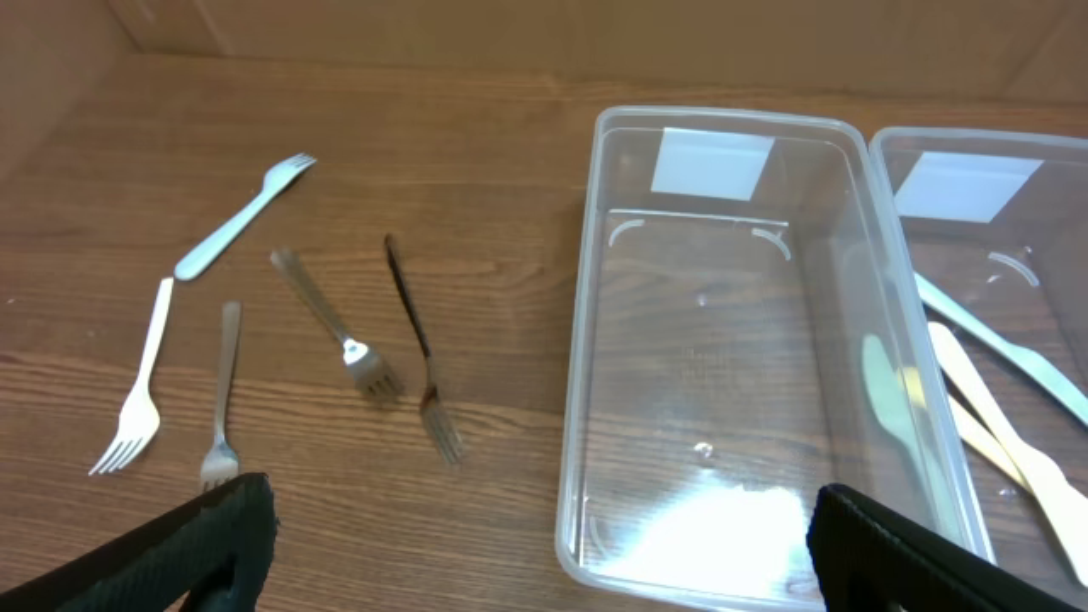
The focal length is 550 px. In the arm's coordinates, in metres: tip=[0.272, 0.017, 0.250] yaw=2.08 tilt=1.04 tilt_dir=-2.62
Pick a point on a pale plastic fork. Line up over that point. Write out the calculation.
Pale plastic fork: pixel (138, 422)
Going straight down, the gripper lands: below the image
Offset right in the image ≈ -0.280 m
Offset up in the image ≈ 0.113 m
Image right, in the arm's axes = (cos(yaw), sin(yaw)) = (cos(2.08), sin(2.08)) = (-0.487, 0.873)
Image up, in the arm's axes = (-sin(yaw), cos(yaw)) = (-0.873, -0.487)
Move = offset right × image right + offset up × image up = -0.280 × (-0.487, 0.873) + 0.113 × (-0.873, -0.487) = (0.038, -0.299) m
Goal = tip + move = (0.272, 0.017) + (0.038, -0.299) = (0.310, -0.282) m
Distance to move = √(0.038² + (-0.299)²) = 0.301 m
Lined up before moving (within 0.02 m)? 0.301 ≥ 0.02, so no
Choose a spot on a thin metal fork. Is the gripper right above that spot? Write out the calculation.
Thin metal fork: pixel (376, 379)
Going straight down, the gripper lands: below the image
Offset right in the image ≈ -0.120 m
Offset up in the image ≈ 0.146 m
Image right, in the arm's axes = (cos(yaw), sin(yaw)) = (cos(2.08), sin(2.08)) = (-0.487, 0.873)
Image up, in the arm's axes = (-sin(yaw), cos(yaw)) = (-0.873, -0.487)
Move = offset right × image right + offset up × image up = -0.120 × (-0.487, 0.873) + 0.146 × (-0.873, -0.487) = (-0.069, -0.176) m
Goal = tip + move = (0.272, 0.017) + (-0.069, -0.176) = (0.203, -0.159) m
Distance to move = √((-0.069)² + (-0.176)²) = 0.189 m
Lined up (within 0.02 m)? 0.189 ≥ 0.02, so no
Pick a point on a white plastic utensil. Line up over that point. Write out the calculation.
White plastic utensil: pixel (1063, 502)
Going straight down, the gripper lands: below the image
Offset right in the image ≈ 0.315 m
Offset up in the image ≈ 0.064 m
Image right, in the arm's axes = (cos(yaw), sin(yaw)) = (cos(2.08), sin(2.08)) = (-0.487, 0.873)
Image up, in the arm's axes = (-sin(yaw), cos(yaw)) = (-0.873, -0.487)
Move = offset right × image right + offset up × image up = 0.315 × (-0.487, 0.873) + 0.064 × (-0.873, -0.487) = (-0.209, 0.244) m
Goal = tip + move = (0.272, 0.017) + (-0.209, 0.244) = (0.063, 0.261) m
Distance to move = √((-0.209)² + 0.244²) = 0.321 m
Lined up before moving (within 0.02 m)? 0.321 ≥ 0.02, so no
